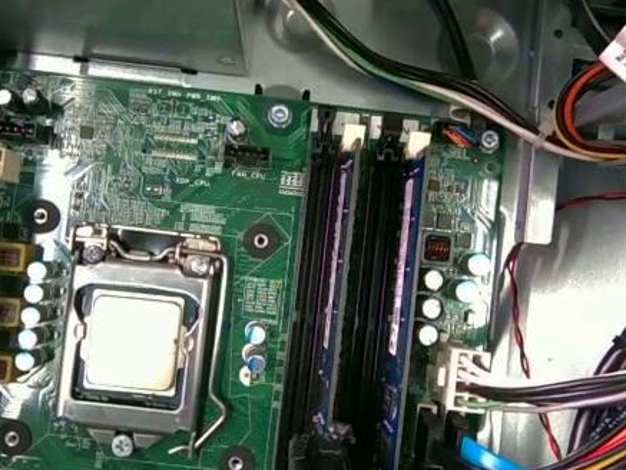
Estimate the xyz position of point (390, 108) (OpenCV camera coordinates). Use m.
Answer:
(0.027, -0.045, 0.204)

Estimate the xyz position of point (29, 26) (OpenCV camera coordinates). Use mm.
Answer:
(-90, -66, 174)

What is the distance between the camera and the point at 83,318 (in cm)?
18.2

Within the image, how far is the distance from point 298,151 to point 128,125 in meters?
0.059

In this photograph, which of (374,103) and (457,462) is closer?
(457,462)

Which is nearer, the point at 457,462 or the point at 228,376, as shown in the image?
the point at 457,462

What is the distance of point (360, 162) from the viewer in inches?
7.44

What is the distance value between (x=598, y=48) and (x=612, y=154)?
47 millimetres

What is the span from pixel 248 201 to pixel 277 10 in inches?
2.83

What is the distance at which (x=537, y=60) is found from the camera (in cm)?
20.9

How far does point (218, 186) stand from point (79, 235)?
49 millimetres

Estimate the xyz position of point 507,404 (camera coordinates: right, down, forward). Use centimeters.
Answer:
(5.5, 4.8, 16.3)

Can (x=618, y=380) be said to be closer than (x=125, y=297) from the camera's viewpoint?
Yes

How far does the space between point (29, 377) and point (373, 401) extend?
11.4 cm

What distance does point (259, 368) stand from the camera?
0.188 metres

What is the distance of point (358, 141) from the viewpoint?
0.563 ft

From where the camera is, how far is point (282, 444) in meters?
0.188

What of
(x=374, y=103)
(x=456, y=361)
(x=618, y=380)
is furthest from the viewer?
(x=374, y=103)

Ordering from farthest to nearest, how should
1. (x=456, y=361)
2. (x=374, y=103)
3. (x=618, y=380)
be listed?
1. (x=374, y=103)
2. (x=456, y=361)
3. (x=618, y=380)

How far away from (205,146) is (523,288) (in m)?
0.125

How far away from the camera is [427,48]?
0.211 metres

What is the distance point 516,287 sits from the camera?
0.202 metres

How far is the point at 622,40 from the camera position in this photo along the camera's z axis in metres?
0.134
